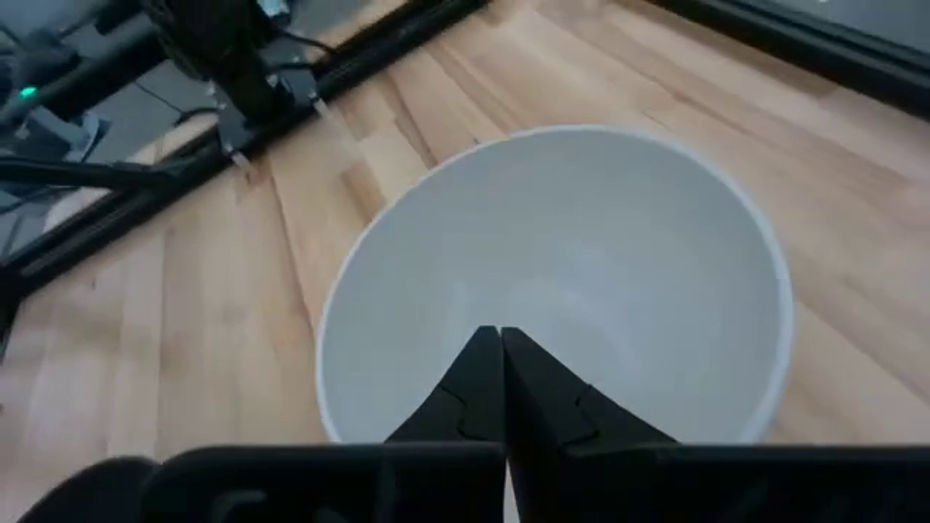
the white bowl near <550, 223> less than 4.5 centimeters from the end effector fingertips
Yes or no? No.
